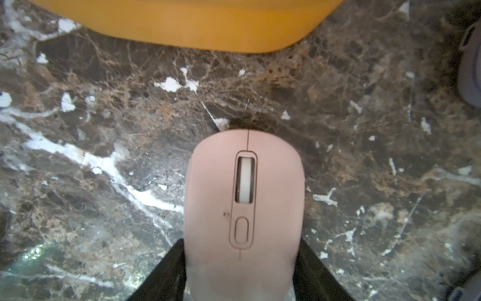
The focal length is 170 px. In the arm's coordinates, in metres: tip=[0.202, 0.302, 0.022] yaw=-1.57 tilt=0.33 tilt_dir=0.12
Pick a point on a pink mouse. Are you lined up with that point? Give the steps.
Pink mouse: at (243, 198)
Where the gripper would land: (241, 230)
Offset right in the image ≈ 0.002 m
Offset up in the image ≈ 0.032 m
Image right, in the arm's axes = (cos(yaw), sin(yaw)) = (cos(-1.57), sin(-1.57)) = (0.001, -1.000)
Image up, in the arm's axes = (-sin(yaw), cos(yaw)) = (1.000, 0.001)
Move = offset right × image right + offset up × image up = 0.002 × (0.001, -1.000) + 0.032 × (1.000, 0.001) = (0.032, -0.002) m
Target = tip + move = (0.202, 0.302) + (0.032, -0.002) = (0.234, 0.300) m
Distance to move = √(0.032² + (-0.002)²) = 0.032 m
Lined up (within 0.02 m)? 0.032 ≥ 0.02, so no
